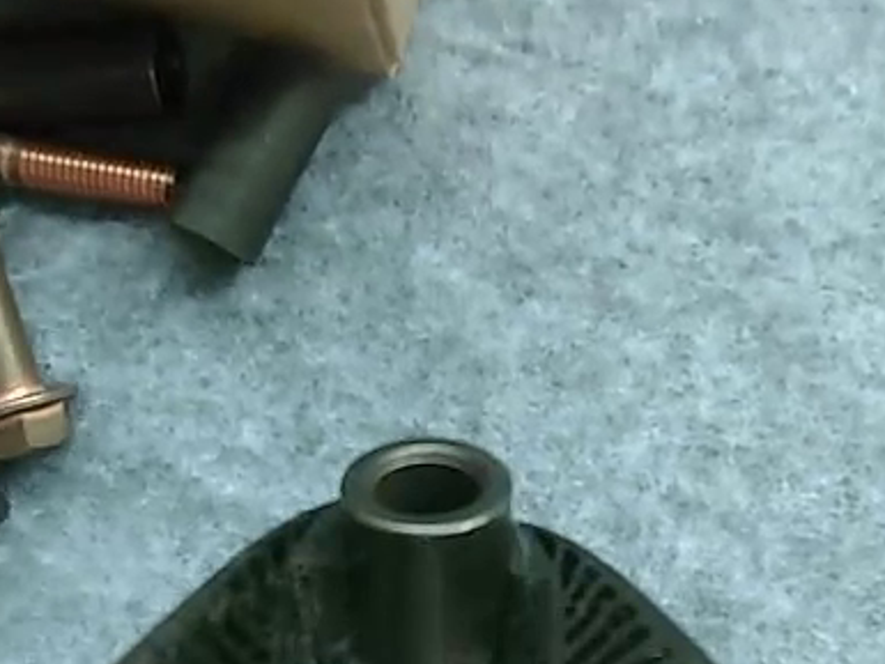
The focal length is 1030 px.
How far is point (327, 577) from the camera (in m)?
0.113
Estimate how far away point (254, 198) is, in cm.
17.6
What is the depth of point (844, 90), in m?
0.188
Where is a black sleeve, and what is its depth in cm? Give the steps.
Location: (426, 584)
Edge pixels: (345, 612), (519, 602)
Span in pixels = √((519 - 345)² + (612 - 602)²) = 174 px
Real span ≈ 1.9 cm
Distance from the camera = focal length · real span / span in pixels = 1030 · 1.9 / 174 = 11.2 cm
